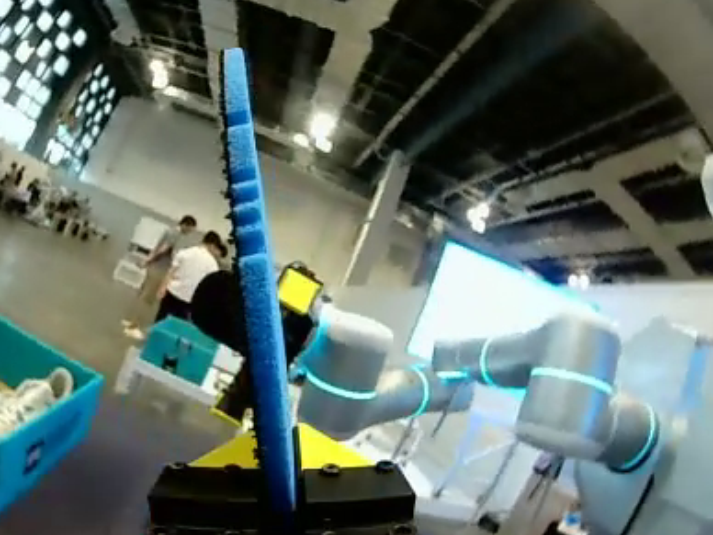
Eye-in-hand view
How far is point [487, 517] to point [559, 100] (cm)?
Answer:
512.1
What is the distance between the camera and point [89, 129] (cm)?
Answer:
678.0
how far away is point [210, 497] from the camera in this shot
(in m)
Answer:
0.069
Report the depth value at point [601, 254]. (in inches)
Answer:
262.6
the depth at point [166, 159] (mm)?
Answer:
7099
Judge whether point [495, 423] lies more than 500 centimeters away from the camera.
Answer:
No
